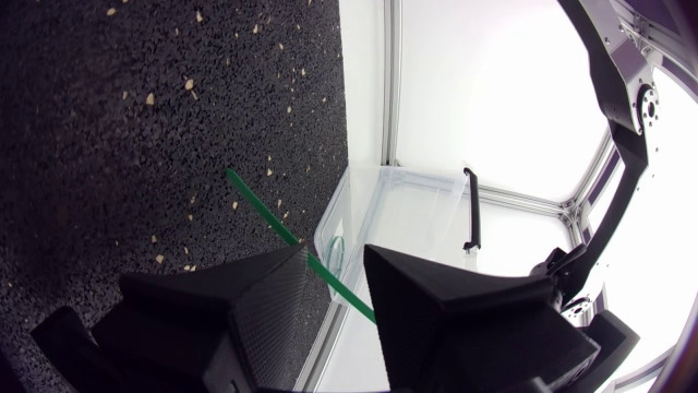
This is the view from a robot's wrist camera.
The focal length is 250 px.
### How much is the distance from point column 163, row 12 to point column 175, row 24 (centimeters)?
0.9 centimeters

### How much is the distance from point column 256, row 182 to point column 227, row 198 (centimeters)?
2.9 centimeters

### How much is the distance from point column 311, row 121 to point column 199, row 88 (centimeters)?
13.1 centimeters

### Is point column 163, row 12 nearer the camera than point column 227, row 198, or is it the reverse?
point column 163, row 12

### Estimate how far from the lens point column 199, row 88 is. I need it in centimeters.
9.7 centimeters

